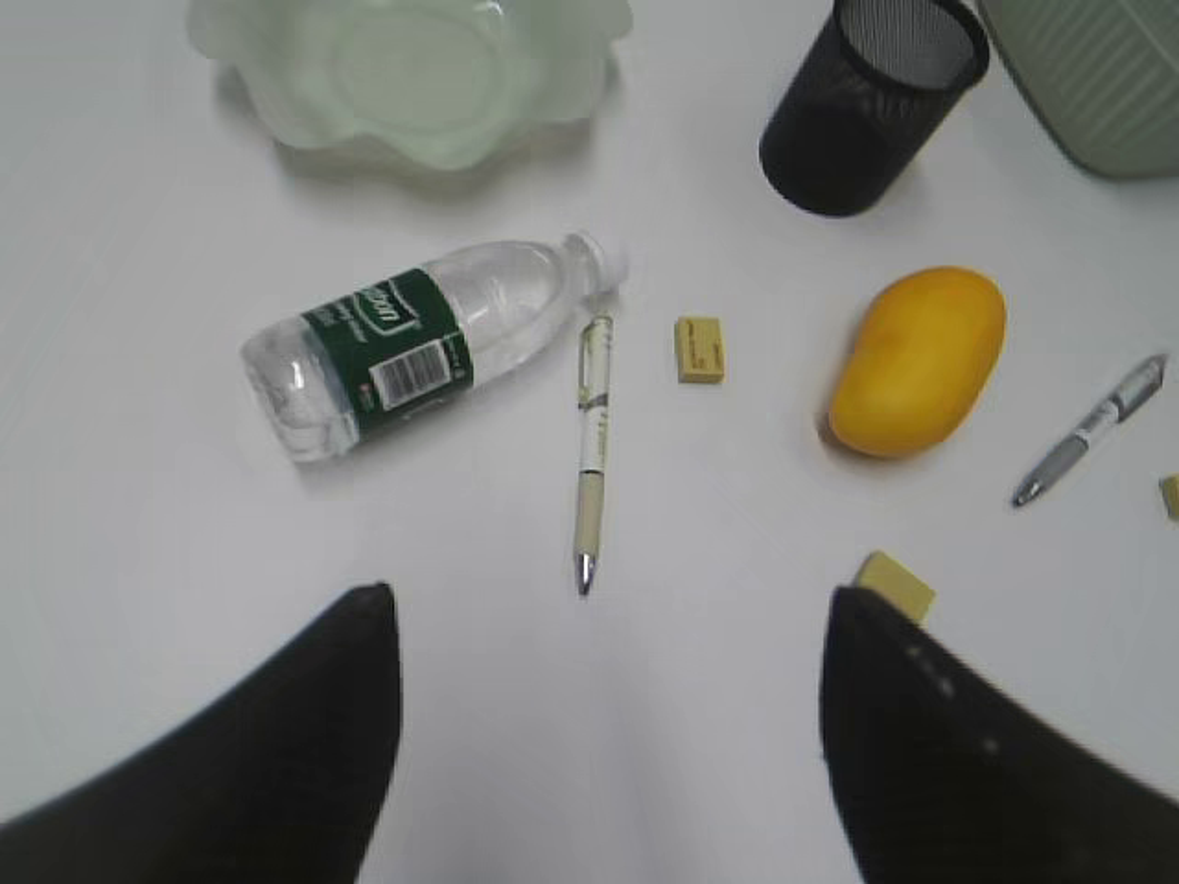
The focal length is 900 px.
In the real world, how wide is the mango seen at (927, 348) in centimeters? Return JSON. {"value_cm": 6.0}
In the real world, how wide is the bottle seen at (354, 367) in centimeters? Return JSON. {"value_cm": 5.5}
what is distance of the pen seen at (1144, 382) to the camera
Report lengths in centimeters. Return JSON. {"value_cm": 48.7}
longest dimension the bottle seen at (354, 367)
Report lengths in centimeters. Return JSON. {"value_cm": 16.5}
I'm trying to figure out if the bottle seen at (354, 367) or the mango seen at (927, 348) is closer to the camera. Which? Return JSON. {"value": "bottle"}
